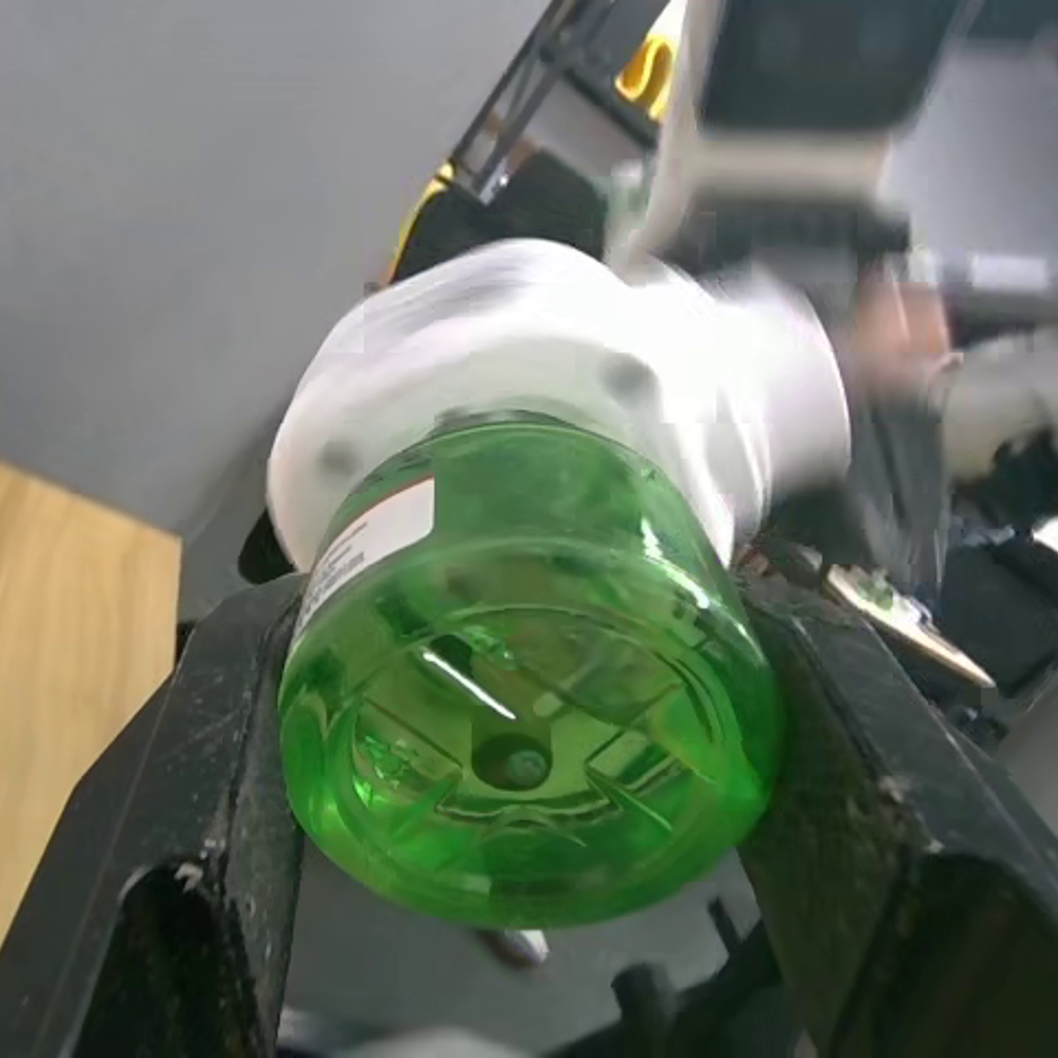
> what is distance of the translucent green bottle to the camera
In metres, please.
0.07 m
> Looking at the translucent green bottle, how wide is it, in metres?
0.04 m
